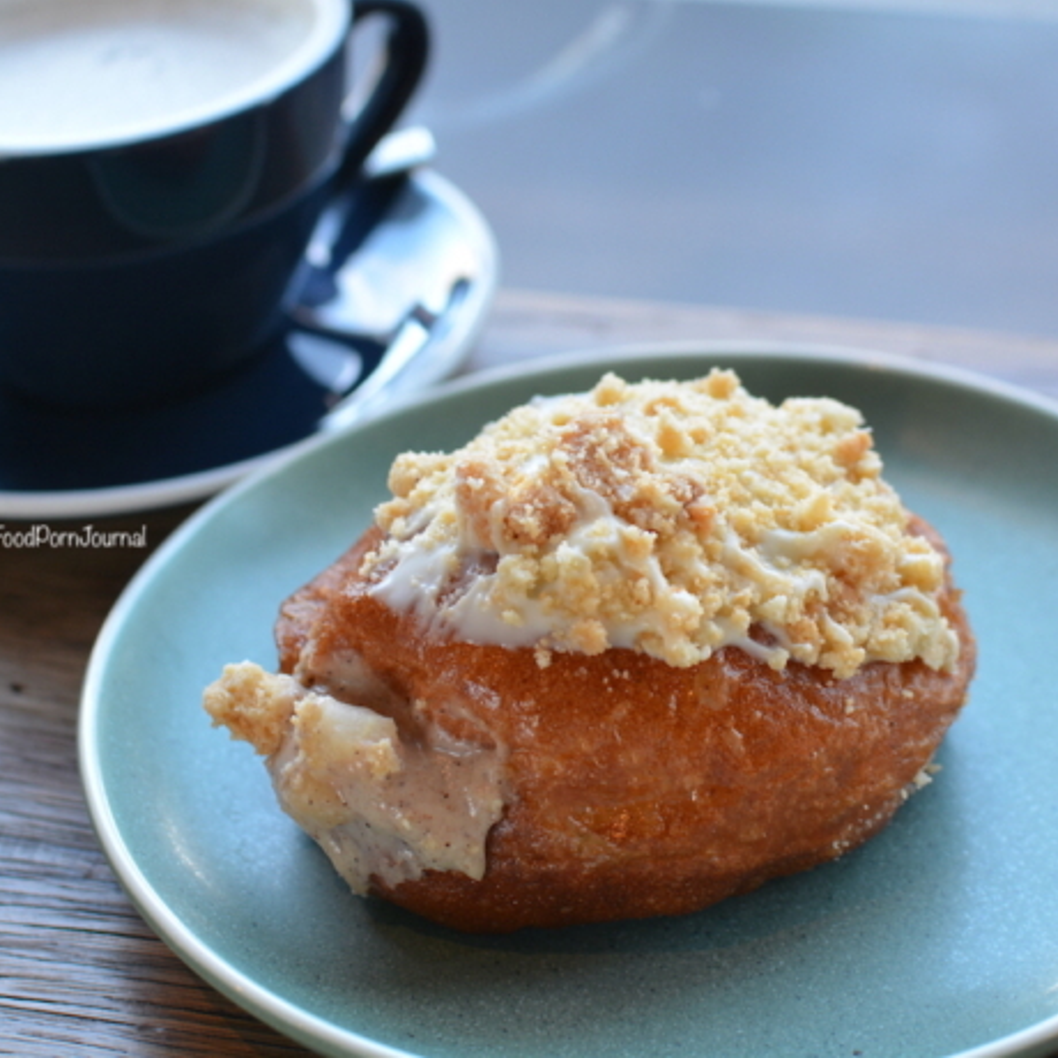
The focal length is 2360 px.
Operator: distance the fried doughnut at [615, 670] and the coffee cup at [116, 148]
Robot: 14.4cm
Operator: How far does the camera sit from the saucer at [146, 454]?
Robot: 44.9cm
Operator: Checking: how far is the coffee cup at [116, 148] from my camera right now?
Robot: 42.4cm
Operator: Say the depth of the latte art foam at [86, 67].
Robot: 46.8cm
Operator: distance from camera to the crumble topping at [665, 532]?
Robot: 35.0cm
Operator: What's the spatial distance between the saucer at [146, 454] and the crumble topping at [665, 532]?
Robot: 13.5cm
Operator: Say the depth of the fried doughnut at [615, 670].
Robot: 34.7cm
Operator: Is pixel [709, 746] less than 50cm out from the lens?
Robot: yes
